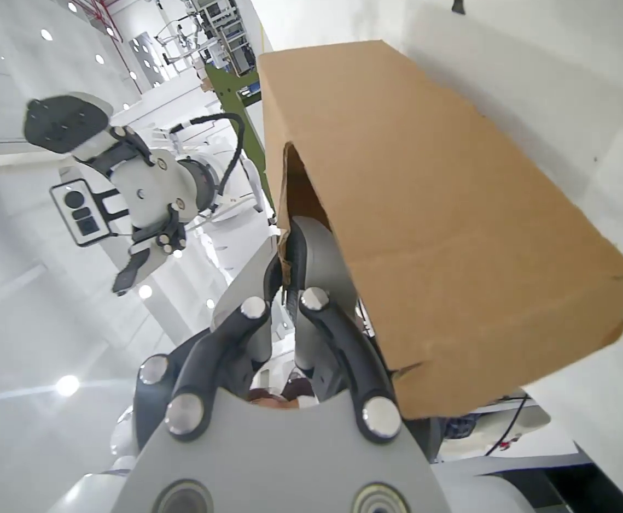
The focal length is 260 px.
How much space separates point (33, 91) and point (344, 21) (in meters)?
5.44

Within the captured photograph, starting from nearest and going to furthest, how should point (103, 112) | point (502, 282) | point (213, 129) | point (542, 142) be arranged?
point (502, 282) → point (542, 142) → point (103, 112) → point (213, 129)

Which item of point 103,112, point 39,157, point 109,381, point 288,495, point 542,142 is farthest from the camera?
point 109,381

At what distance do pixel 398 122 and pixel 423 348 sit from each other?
8.6 centimetres

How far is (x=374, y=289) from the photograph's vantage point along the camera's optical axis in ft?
0.23

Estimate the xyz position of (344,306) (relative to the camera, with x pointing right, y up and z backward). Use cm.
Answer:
(1.1, -1.6, -9.2)

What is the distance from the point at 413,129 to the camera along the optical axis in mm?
100

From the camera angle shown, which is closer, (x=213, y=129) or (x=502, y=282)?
(x=502, y=282)

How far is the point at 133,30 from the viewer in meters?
4.34

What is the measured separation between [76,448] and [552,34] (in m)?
4.87

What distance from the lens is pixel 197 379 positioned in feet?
0.21

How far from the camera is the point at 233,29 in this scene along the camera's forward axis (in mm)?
3235

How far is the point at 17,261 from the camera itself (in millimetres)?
3012

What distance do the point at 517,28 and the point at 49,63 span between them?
6100 millimetres

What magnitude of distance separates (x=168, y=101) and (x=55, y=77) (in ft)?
6.07

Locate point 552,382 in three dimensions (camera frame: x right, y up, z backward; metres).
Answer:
(0.158, -0.083, -0.169)

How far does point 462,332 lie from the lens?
0.218 ft

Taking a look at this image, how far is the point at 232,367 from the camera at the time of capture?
0.08 meters

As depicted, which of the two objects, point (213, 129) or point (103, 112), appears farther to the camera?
point (213, 129)

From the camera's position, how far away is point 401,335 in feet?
0.22

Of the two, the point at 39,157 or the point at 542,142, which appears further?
the point at 39,157

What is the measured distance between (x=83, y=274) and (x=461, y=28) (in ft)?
16.18

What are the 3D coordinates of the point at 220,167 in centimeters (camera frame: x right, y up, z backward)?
(-10.3, 10.2, -28.0)
